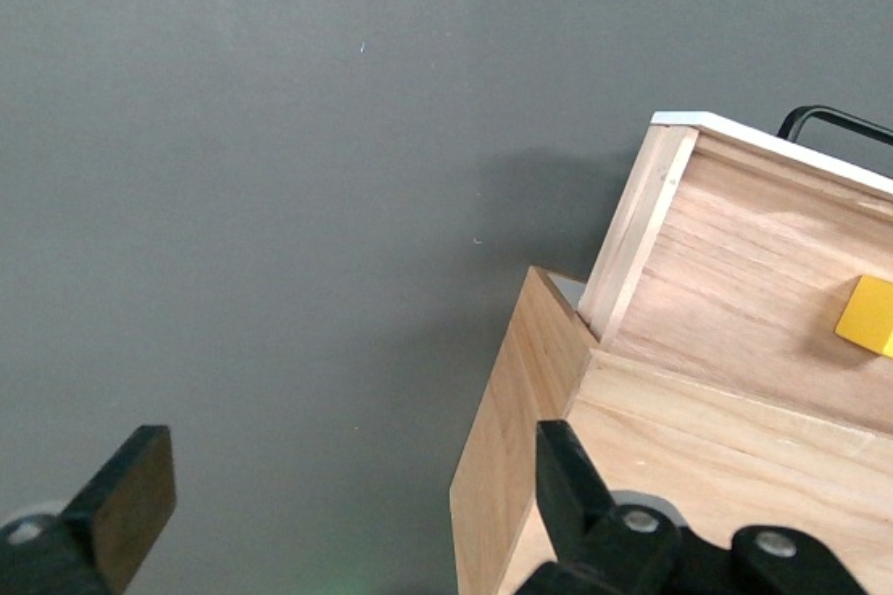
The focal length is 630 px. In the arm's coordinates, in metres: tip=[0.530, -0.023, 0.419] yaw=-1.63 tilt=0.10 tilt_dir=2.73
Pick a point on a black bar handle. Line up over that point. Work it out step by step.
Black bar handle: at (798, 116)
Going straight down, the gripper lands at: (402, 209)
Offset right in the picture: about 0.272 m
Offset up in the picture: about 0.082 m
Picture right, in the arm's axes = (cos(yaw), sin(yaw)) = (cos(-1.63), sin(-1.63)) = (-0.059, -0.998)
Picture up, in the arm's axes = (-sin(yaw), cos(yaw)) = (0.998, -0.059)
Move = offset right * picture right + offset up * picture up = 0.272 * (-0.059, -0.998) + 0.082 * (0.998, -0.059) = (0.066, -0.276) m
New position = tip + move = (0.530, -0.023) + (0.066, -0.276) = (0.596, -0.299) m
Distance to move = sqrt(0.066^2 + (-0.276)^2) = 0.284 m
Lined up before the move (within 0.02 m)? 0.284 >= 0.02, so no
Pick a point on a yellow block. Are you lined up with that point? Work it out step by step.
Yellow block: at (872, 321)
Going straight down, the gripper lands at: (402, 209)
Offset right in the picture: about 0.334 m
Offset up in the picture: about -0.060 m
Picture right, in the arm's axes = (cos(yaw), sin(yaw)) = (cos(-1.63), sin(-1.63)) = (-0.059, -0.998)
Picture up, in the arm's axes = (-sin(yaw), cos(yaw)) = (0.998, -0.059)
Move = offset right * picture right + offset up * picture up = 0.334 * (-0.059, -0.998) + (-0.060) * (0.998, -0.059) = (-0.080, -0.330) m
New position = tip + move = (0.530, -0.023) + (-0.080, -0.330) = (0.450, -0.353) m
Distance to move = sqrt((-0.080)^2 + (-0.330)^2) = 0.340 m
Lined up (within 0.02 m)? 0.340 >= 0.02, so no
